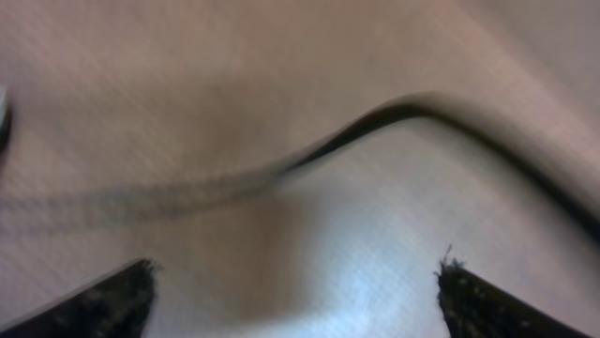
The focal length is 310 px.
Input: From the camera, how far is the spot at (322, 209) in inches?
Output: 7.5 inches
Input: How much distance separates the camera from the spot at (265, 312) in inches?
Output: 6.9 inches
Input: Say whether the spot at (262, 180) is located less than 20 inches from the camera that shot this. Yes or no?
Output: yes
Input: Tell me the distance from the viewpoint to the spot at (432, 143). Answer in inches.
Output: 8.3 inches
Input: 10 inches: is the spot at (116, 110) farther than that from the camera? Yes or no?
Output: no
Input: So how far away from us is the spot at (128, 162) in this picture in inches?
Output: 6.9 inches
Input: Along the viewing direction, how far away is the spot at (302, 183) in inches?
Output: 7.5 inches
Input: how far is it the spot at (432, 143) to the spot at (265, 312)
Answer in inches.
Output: 6.1 inches
